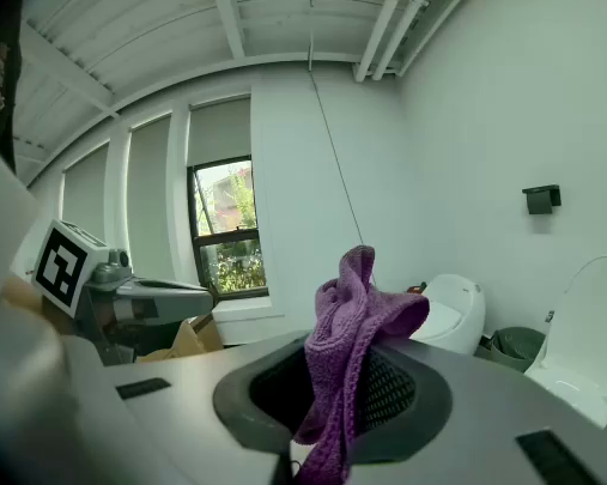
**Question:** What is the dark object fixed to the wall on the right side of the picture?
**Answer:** It looks like a toilet paper holder with a roll in it.

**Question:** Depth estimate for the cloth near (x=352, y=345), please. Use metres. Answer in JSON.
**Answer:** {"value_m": 0.08}

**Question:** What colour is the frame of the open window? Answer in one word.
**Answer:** Black

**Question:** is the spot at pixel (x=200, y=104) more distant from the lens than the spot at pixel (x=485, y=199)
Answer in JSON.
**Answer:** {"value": true}

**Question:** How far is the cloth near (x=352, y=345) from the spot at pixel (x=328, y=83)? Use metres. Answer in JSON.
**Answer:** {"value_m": 2.14}

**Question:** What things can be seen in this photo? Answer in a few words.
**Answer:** Cloth, gripper, windows, toilets, bin, paper holder, cardboard box

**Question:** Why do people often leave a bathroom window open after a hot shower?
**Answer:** It lets the steam out, so the room dries and mould is less likely to grow.

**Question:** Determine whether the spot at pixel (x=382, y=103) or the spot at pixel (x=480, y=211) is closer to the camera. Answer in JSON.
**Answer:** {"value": "spot at pixel (x=480, y=211)"}

